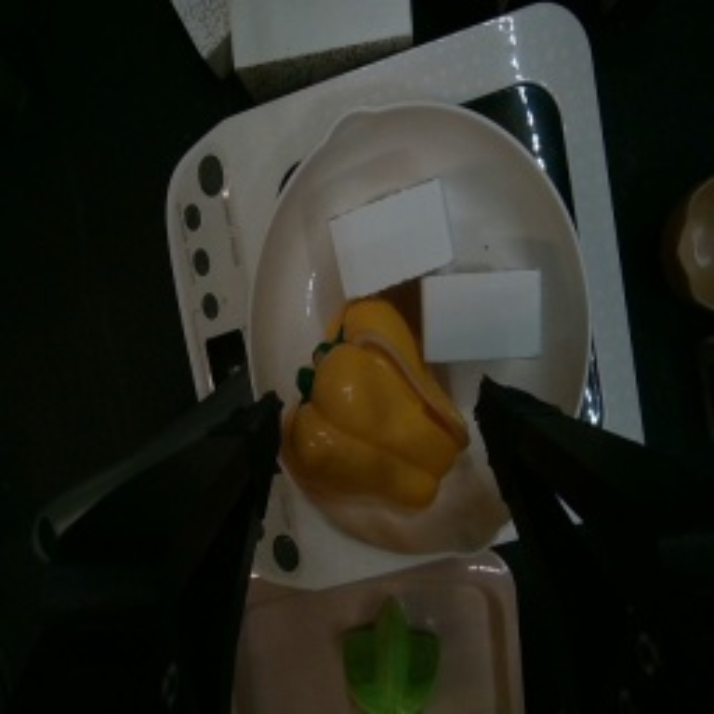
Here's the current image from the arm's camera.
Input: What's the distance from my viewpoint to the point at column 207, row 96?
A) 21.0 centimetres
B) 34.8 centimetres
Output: A) 21.0 centimetres
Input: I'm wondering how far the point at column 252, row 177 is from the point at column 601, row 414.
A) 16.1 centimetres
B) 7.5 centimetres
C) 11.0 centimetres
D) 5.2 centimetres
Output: A) 16.1 centimetres
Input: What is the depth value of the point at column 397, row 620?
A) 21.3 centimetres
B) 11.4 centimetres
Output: A) 21.3 centimetres
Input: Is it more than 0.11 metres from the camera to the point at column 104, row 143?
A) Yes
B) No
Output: A) Yes
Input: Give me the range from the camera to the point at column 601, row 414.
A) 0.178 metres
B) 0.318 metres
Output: A) 0.178 metres
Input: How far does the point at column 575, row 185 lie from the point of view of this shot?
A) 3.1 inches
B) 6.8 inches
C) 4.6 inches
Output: B) 6.8 inches
